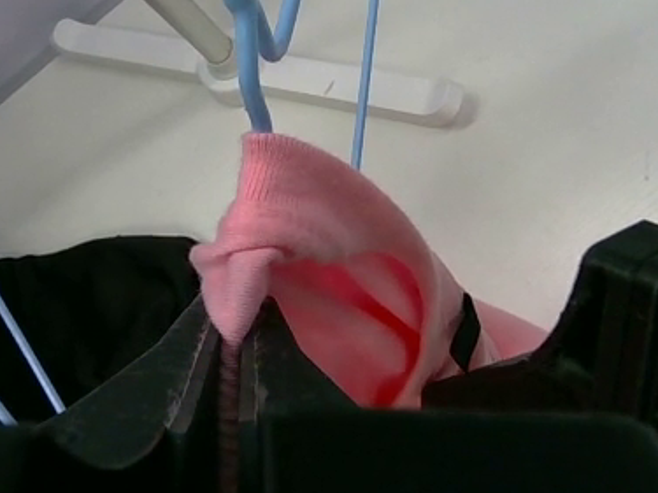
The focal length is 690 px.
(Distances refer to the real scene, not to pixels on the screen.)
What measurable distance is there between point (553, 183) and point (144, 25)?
1.240 feet

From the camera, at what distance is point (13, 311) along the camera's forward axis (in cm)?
56.1

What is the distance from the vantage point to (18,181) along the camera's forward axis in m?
0.605

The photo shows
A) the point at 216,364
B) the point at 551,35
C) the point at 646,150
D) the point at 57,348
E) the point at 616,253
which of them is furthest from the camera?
the point at 57,348

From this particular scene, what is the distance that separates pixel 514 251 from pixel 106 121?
36.2 cm

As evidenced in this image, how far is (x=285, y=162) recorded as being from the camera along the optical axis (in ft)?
0.430

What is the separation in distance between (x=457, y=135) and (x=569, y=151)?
3.02 inches

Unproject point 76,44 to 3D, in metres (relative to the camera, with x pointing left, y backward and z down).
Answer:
(0.227, -0.593, -0.182)

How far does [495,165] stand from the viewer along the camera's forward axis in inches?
19.61

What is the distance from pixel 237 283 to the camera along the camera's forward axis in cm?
12.1

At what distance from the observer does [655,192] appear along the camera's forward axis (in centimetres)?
46.8

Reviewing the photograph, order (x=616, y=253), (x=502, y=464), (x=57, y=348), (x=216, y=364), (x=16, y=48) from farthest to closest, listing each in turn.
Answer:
(x=16, y=48)
(x=57, y=348)
(x=616, y=253)
(x=216, y=364)
(x=502, y=464)

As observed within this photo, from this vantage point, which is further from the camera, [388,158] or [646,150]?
[388,158]

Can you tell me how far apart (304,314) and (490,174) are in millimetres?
372

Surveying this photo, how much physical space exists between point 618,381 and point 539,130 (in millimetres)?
367

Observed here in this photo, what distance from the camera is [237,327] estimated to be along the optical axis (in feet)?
0.386

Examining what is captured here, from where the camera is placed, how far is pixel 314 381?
0.313 feet

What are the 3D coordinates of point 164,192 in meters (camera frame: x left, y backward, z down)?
(0.138, -0.563, -0.045)

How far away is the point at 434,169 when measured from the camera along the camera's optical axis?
509 mm

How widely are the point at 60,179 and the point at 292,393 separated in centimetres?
56.1

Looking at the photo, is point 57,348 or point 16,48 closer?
point 57,348

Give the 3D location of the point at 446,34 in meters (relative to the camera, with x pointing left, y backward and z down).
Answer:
(-0.089, -0.530, -0.162)
